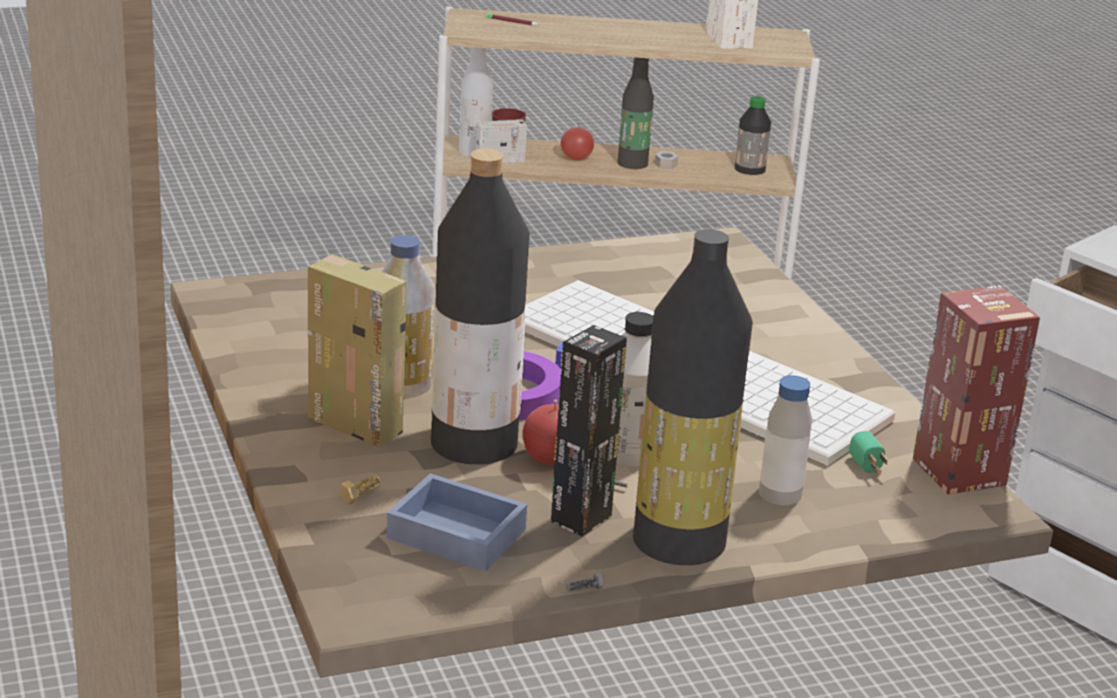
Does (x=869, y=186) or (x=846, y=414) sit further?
(x=869, y=186)

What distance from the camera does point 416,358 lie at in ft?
6.374

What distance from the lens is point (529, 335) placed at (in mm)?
2104

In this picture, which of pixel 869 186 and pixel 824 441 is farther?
pixel 869 186

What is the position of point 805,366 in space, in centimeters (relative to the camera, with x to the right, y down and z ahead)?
(27.3, 2.0, 207.6)

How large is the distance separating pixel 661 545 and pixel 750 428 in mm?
266

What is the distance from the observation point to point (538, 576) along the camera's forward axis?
1.687m

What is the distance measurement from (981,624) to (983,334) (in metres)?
1.580

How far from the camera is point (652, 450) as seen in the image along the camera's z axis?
1.680 meters

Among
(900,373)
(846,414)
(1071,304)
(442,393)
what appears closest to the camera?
(442,393)

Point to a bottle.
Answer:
(693, 410)

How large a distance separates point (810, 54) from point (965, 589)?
3.319ft

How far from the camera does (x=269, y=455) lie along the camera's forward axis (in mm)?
1843

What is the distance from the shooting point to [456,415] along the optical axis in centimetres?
182.9

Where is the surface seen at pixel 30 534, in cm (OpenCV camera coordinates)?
(-93.4, 32.8, 330.9)

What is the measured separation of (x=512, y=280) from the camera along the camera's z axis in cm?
177.0

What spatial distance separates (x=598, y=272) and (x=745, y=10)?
1311 mm

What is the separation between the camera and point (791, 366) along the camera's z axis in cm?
207.6
